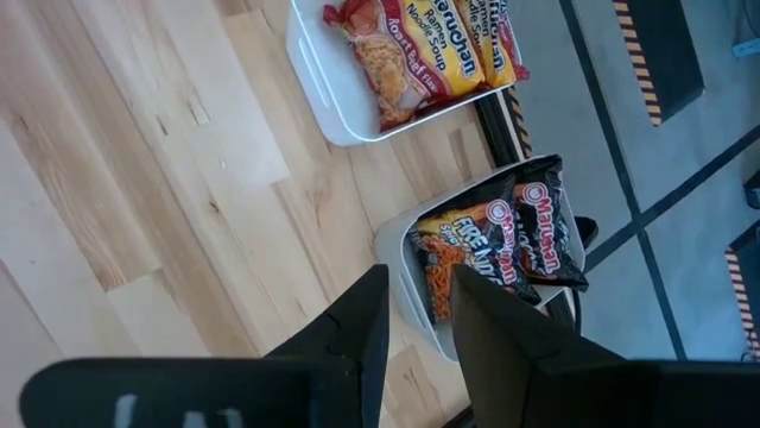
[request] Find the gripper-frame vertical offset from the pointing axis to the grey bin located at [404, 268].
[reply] You'd move 0.100 m down.
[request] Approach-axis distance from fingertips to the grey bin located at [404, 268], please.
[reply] Still 0.196 m.
